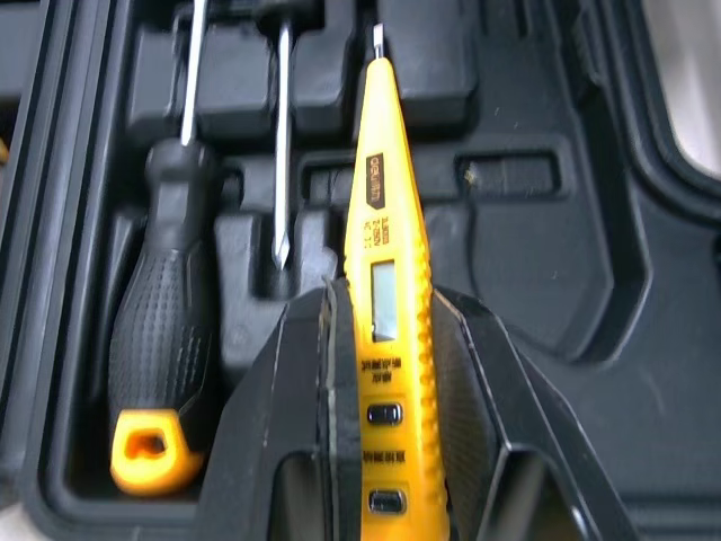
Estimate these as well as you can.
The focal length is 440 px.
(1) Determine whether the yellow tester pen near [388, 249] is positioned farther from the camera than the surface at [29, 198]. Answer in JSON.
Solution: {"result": false}
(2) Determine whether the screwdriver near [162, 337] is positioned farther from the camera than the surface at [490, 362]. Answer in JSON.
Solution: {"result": true}
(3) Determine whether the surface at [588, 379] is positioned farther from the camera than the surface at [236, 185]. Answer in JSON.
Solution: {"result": false}
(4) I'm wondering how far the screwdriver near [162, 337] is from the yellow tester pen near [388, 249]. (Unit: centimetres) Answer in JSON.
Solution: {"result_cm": 6.5}
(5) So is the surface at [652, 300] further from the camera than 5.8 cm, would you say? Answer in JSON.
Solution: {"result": true}
